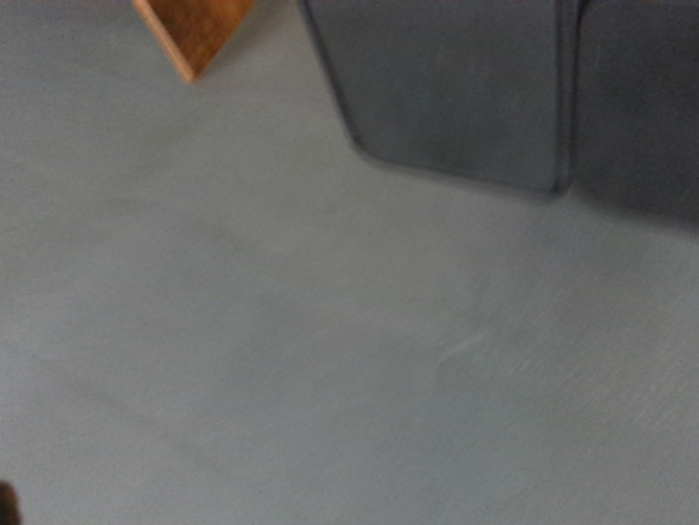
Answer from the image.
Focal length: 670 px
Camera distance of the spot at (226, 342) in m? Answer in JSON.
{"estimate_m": 0.448}
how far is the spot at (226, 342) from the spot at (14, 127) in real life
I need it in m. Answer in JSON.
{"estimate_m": 0.382}
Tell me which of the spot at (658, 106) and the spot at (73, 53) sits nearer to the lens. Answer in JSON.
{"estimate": "spot at (658, 106)"}
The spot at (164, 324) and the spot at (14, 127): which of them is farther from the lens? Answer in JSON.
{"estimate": "spot at (14, 127)"}
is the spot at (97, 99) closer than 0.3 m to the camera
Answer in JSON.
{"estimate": false}
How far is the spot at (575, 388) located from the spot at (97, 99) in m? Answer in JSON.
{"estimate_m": 0.524}
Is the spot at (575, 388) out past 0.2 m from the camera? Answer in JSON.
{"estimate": true}
